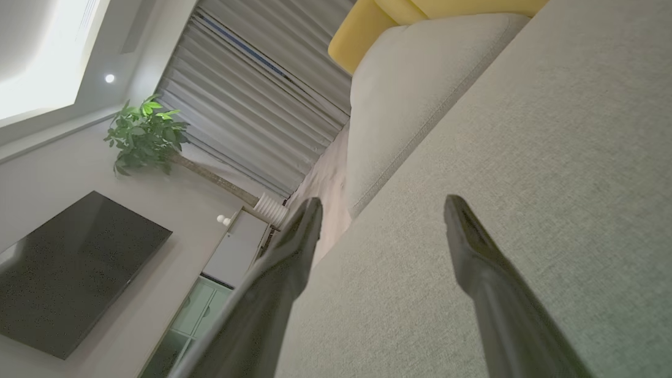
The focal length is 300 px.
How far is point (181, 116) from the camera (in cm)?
367.2
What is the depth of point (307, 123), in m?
3.833
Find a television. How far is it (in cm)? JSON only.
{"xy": [66, 274], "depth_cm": 194.1}
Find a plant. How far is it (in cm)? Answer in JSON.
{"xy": [143, 133], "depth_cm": 285.6}
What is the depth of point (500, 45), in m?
0.554
